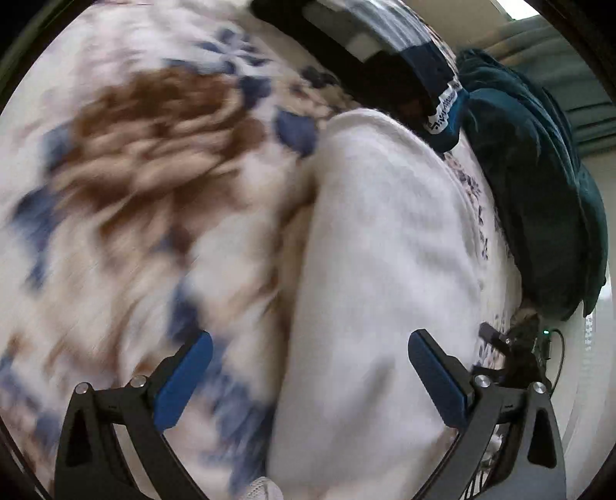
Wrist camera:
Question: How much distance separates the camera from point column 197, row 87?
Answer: About 140 mm.

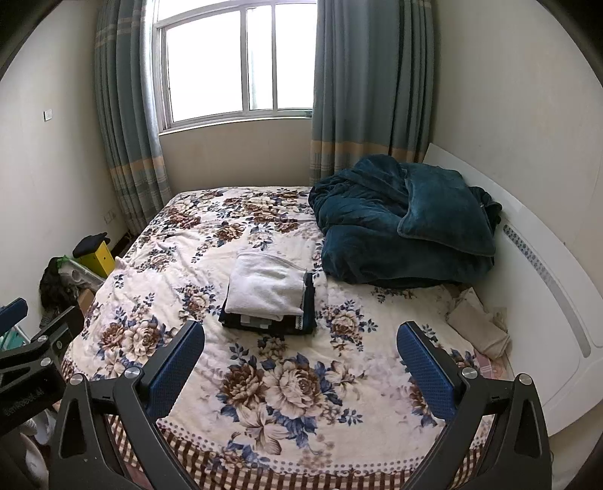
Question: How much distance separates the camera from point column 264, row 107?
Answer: About 1649 mm.

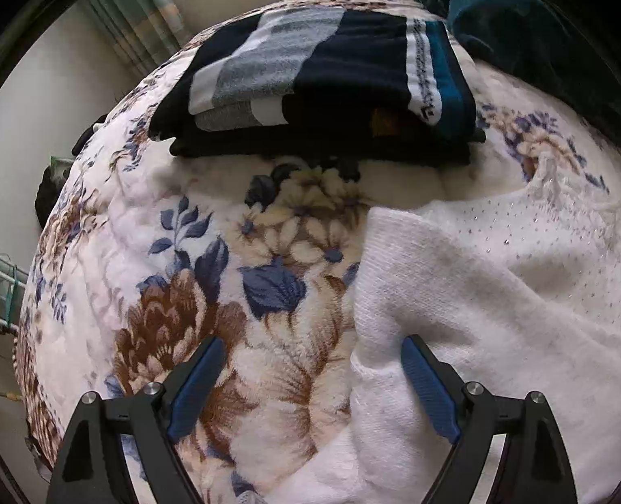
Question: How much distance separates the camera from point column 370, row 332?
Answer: About 117 mm.

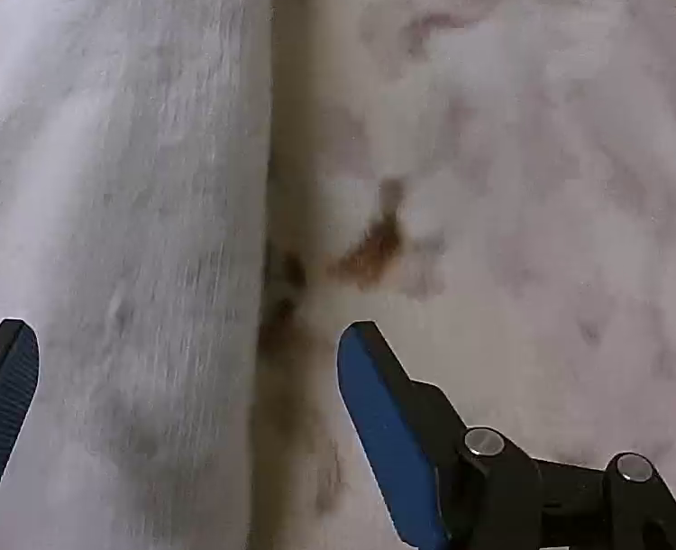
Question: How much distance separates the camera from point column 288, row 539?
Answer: About 175 mm.

